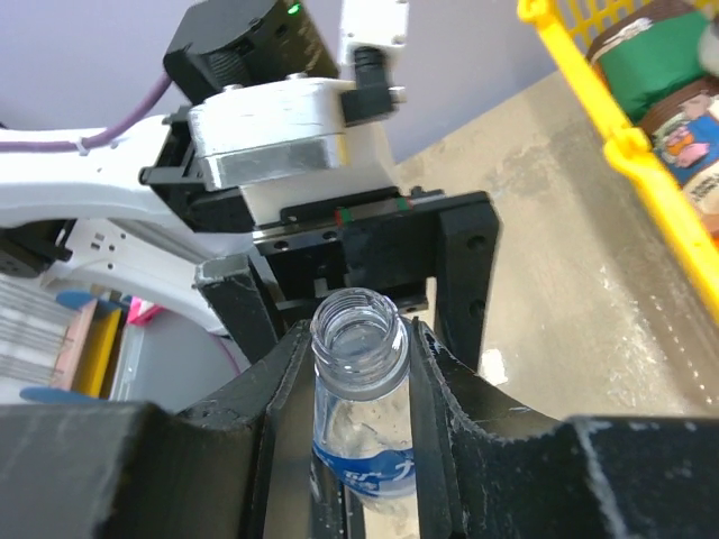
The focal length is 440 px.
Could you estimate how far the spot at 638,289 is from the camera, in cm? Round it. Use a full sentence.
The estimated depth of the spot at 638,289 from the camera is 43 cm.
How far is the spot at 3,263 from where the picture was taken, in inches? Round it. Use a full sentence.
The estimated depth of the spot at 3,263 from the camera is 15 in.
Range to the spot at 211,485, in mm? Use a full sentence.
The camera is separated from the spot at 211,485 by 31 mm.
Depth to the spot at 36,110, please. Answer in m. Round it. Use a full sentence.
From the lens, the spot at 36,110 is about 0.61 m away.
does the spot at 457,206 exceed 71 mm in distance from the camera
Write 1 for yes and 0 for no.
1
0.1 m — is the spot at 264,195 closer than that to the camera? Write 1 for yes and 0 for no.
0
